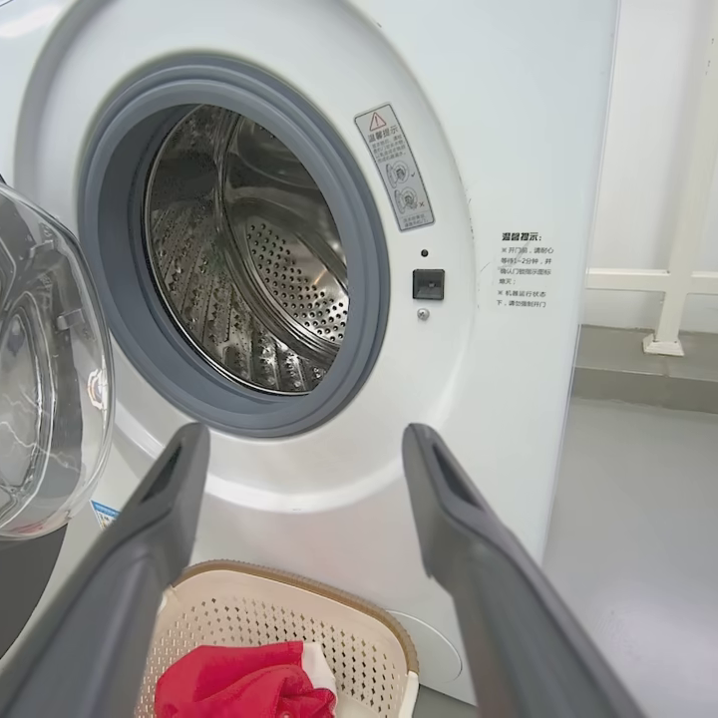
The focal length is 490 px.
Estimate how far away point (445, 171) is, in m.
0.314
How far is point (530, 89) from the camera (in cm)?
26.2
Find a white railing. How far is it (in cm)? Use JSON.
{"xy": [678, 282], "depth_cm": 101.7}
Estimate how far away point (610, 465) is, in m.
0.894
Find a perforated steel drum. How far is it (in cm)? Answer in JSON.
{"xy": [244, 247], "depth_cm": 87.0}
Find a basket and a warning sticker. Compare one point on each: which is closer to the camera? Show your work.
Basket: at (235, 604), depth ≈ 60.3 cm
Warning sticker: at (377, 123), depth ≈ 32.6 cm
Comparison: 32.6 < 60.3
Answer: warning sticker
